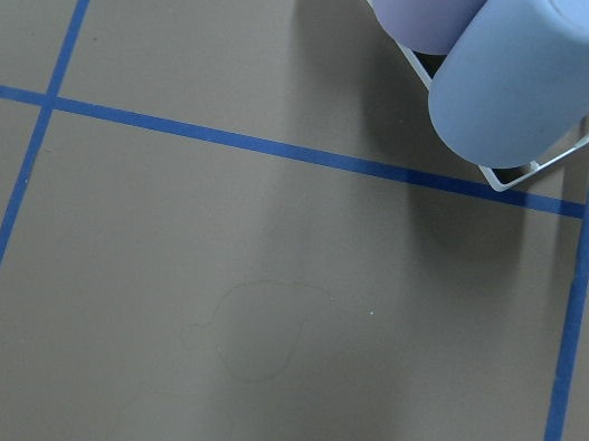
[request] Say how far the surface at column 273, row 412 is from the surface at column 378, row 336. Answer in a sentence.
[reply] Between the surface at column 273, row 412 and the surface at column 378, row 336, the distance is 9.3 cm.
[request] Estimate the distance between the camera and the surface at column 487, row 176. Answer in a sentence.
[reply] The distance from the camera to the surface at column 487, row 176 is 36.9 cm.
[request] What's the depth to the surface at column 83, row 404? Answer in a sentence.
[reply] The camera depth at the surface at column 83, row 404 is 38.8 cm.
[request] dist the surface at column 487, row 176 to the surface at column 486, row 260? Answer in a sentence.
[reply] The distance from the surface at column 487, row 176 to the surface at column 486, row 260 is 6.0 cm.
